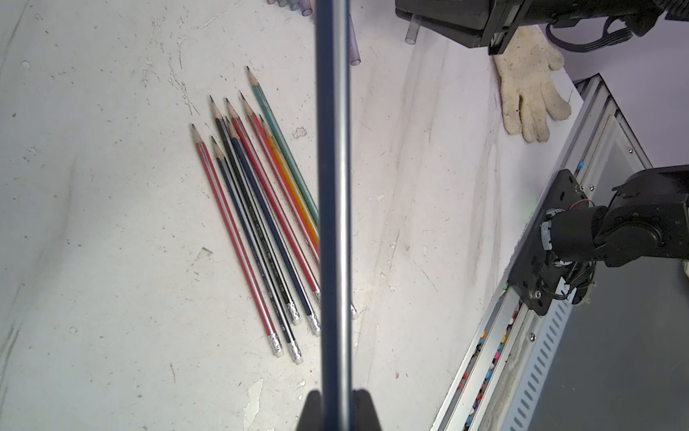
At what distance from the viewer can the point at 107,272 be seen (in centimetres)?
21.8

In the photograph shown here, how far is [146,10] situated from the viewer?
252 millimetres

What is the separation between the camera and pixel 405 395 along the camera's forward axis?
1.018 feet

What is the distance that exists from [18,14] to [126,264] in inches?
6.69

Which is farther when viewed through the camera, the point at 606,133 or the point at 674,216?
the point at 606,133

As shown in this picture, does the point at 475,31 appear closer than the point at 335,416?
No

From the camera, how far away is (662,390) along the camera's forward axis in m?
0.529

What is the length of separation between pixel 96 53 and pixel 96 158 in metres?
0.073

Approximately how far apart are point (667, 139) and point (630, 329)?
1.099ft

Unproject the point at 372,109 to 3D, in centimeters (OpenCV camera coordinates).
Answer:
(2.9, -10.3, 33.9)

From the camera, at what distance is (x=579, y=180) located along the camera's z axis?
1.646ft

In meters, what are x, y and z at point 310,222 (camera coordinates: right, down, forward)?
(-0.031, 0.006, 0.285)

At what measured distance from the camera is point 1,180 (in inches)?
7.88

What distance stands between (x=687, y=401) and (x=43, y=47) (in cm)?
97.7

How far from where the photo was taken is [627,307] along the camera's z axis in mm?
514

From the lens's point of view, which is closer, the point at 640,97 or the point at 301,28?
the point at 301,28

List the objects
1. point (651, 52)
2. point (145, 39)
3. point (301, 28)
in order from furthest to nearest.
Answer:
point (651, 52)
point (301, 28)
point (145, 39)

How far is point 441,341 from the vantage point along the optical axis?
1.111 feet

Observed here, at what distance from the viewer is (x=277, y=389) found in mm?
257

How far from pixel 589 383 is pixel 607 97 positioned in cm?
45.0

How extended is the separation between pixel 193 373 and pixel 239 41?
25.6cm

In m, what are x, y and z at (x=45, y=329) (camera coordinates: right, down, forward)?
(-0.189, 0.068, 0.199)

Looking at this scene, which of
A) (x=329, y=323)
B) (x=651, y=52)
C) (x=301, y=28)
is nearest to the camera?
(x=329, y=323)
